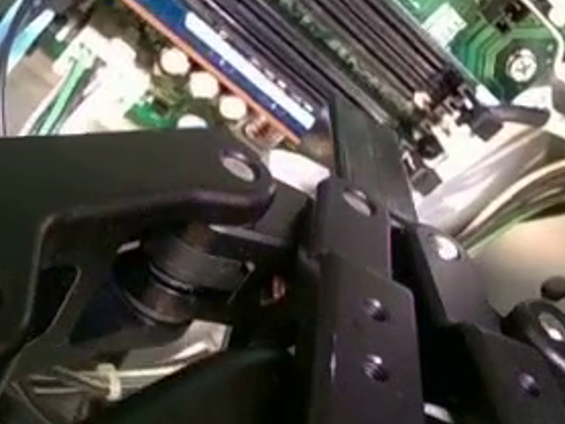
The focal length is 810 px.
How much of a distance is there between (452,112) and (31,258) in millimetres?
139

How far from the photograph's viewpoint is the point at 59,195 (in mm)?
89

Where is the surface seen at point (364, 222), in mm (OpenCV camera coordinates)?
(13, 2, 123)

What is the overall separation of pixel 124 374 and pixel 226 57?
8.9 centimetres

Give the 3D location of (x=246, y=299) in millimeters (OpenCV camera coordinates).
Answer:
(-5, 12, 114)

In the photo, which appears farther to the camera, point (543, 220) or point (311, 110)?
point (543, 220)

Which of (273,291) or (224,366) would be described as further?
(273,291)

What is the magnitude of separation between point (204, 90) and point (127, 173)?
0.097 meters

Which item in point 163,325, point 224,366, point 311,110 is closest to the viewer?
point 224,366

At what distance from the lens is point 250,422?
0.079m

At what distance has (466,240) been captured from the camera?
22.5 cm

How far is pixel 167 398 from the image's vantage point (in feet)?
0.254

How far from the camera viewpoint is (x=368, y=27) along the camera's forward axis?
0.195 m

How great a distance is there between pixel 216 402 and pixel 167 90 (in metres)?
0.139

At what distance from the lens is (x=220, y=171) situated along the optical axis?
113 millimetres

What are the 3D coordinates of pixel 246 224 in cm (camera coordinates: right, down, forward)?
(-0.5, 0.2, 11.7)

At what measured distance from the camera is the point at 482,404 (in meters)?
0.090

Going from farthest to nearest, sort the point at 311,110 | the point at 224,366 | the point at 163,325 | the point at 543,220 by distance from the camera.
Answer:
1. the point at 543,220
2. the point at 311,110
3. the point at 163,325
4. the point at 224,366

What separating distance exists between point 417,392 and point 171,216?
38 mm

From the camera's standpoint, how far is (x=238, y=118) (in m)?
0.199

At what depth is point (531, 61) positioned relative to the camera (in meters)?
0.202
